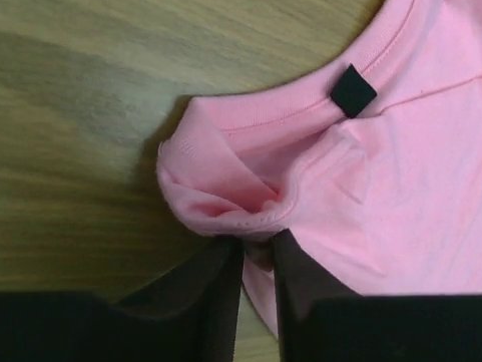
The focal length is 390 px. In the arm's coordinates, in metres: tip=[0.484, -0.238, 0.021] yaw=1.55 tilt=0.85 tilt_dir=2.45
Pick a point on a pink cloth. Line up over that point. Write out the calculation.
Pink cloth: pixel (419, 196)
Going straight down, the gripper lands at: (256, 221)
Error right in the image ≈ 0.100 m
Error up in the image ≈ -0.008 m (measured parallel to the ground, though from here the point appears above the landing spot)
Image right, in the arm's axes = (cos(yaw), sin(yaw)) = (cos(1.55), sin(1.55)) = (0.021, 1.000)
Image up, in the arm's axes = (-sin(yaw), cos(yaw)) = (-1.000, 0.021)
Move = error right × image right + error up × image up = 0.100 × (0.021, 1.000) + (-0.008) × (-1.000, 0.021) = (0.010, 0.100) m
Goal = tip + move = (0.484, -0.238) + (0.010, 0.100) = (0.494, -0.138) m
Distance to move = √(0.010² + 0.100²) = 0.100 m
Lined up before moving (within 0.02 m)? 0.100 ≥ 0.02, so no
